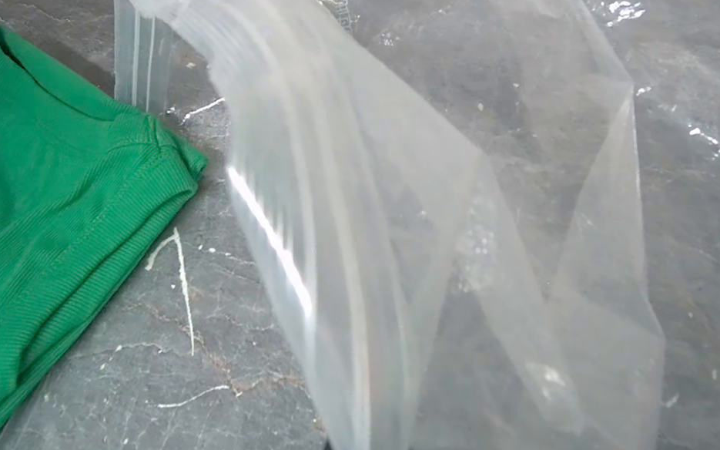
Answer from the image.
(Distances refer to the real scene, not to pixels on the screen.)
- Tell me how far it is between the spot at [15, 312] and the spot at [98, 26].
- 22.7 cm.
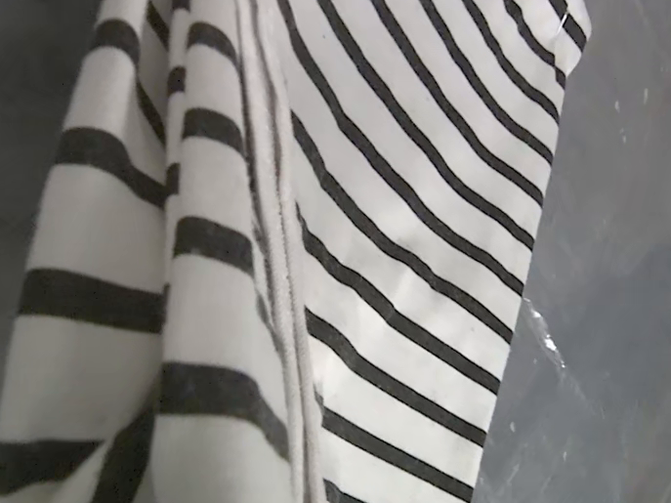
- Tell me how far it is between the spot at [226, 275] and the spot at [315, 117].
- 8.5 cm.
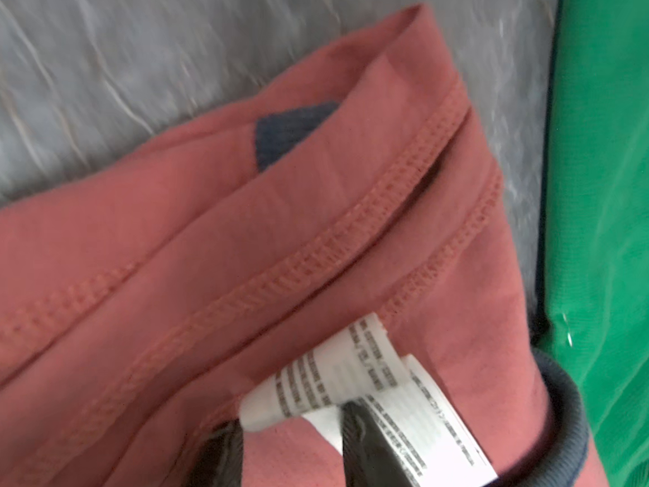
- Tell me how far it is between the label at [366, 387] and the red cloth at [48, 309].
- 6.6 cm.
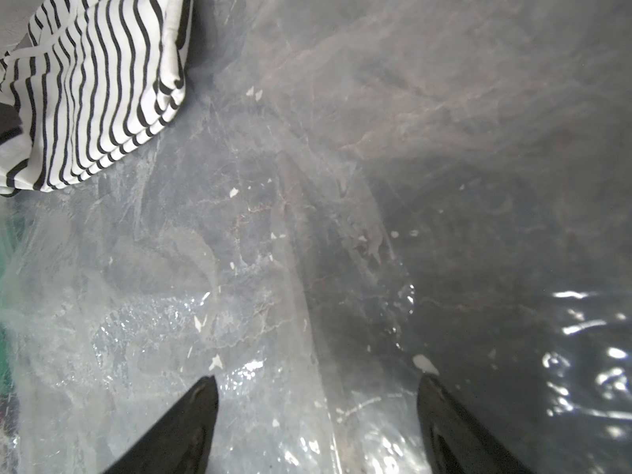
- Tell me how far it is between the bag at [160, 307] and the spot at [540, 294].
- 19.7 cm.
